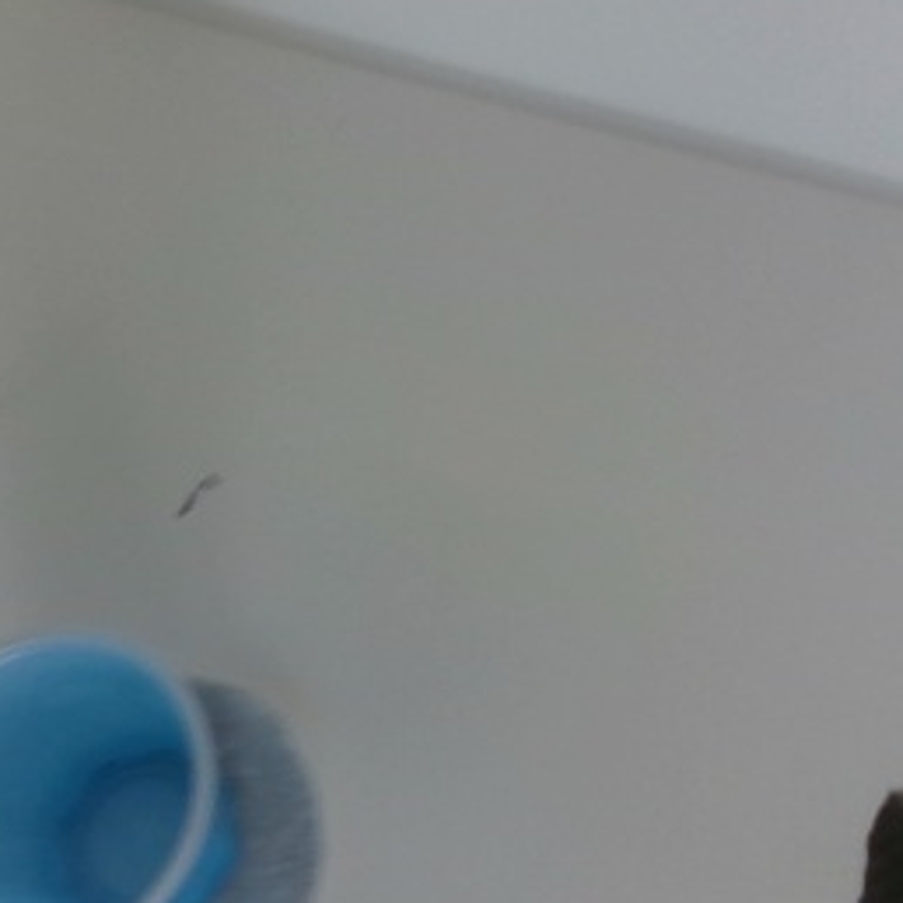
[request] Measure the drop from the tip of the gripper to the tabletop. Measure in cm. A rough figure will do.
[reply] 27 centimeters
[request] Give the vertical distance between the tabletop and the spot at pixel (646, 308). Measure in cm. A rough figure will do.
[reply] 0 centimeters
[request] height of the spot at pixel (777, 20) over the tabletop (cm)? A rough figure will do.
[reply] 2 centimeters
